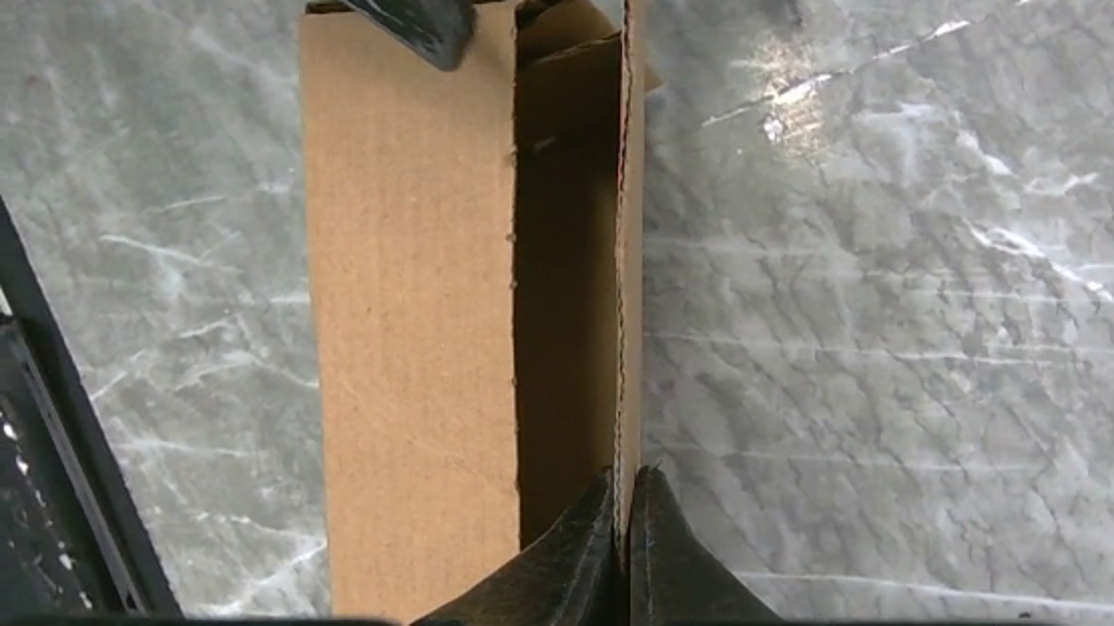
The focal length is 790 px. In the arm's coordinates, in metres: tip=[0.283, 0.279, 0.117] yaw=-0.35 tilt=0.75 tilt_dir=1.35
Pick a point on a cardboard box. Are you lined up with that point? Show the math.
Cardboard box: pixel (474, 193)
Going straight down, the gripper lands at: (683, 404)
Offset right in the image: about -0.027 m
Offset up in the image: about 0.054 m
Image right, in the arm's axes = (cos(yaw), sin(yaw)) = (cos(-0.35), sin(-0.35)) = (0.939, -0.343)
Image up, in the arm's axes = (-sin(yaw), cos(yaw)) = (0.343, 0.939)
Move = offset right * image right + offset up * image up = -0.027 * (0.939, -0.343) + 0.054 * (0.343, 0.939) = (-0.007, 0.060) m
New position = tip + move = (0.283, 0.279) + (-0.007, 0.060) = (0.276, 0.339) m
Length of the move = sqrt((-0.007)^2 + 0.060^2) = 0.060 m
Lined up (within 0.02 m)? 0.060 >= 0.02, so no
